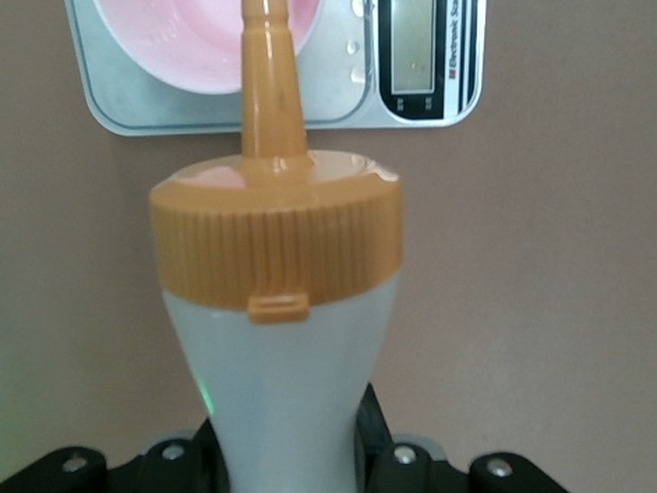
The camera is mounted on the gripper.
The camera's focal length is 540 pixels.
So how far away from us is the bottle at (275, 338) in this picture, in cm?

9.3 centimeters

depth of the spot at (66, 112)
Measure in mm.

311 millimeters

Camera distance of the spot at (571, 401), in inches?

14.5 inches

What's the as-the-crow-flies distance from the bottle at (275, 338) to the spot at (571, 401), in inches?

13.3 inches

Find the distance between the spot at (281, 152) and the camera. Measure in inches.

4.1 inches

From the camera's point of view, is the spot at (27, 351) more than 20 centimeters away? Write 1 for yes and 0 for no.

1

